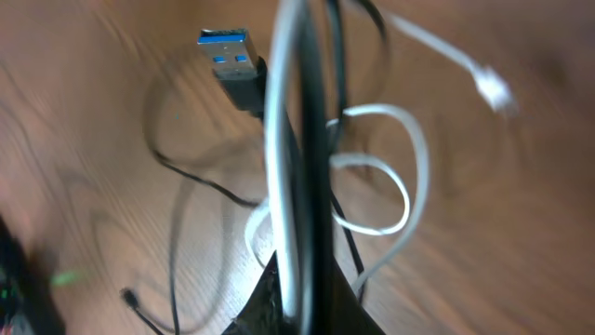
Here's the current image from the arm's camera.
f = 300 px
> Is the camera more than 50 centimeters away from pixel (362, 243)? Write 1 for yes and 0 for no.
0
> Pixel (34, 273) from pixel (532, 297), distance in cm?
64.1 centimeters or so.
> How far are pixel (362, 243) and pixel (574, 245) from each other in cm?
It's about 15.3 centimeters.
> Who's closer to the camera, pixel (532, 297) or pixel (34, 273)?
Pixel (532, 297) is nearer.
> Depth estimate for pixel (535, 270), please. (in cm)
That's 22.3 centimeters.
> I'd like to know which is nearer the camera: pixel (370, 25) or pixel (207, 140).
The nearer one is pixel (370, 25).
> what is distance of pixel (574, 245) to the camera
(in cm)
Close to 21.6 centimeters.
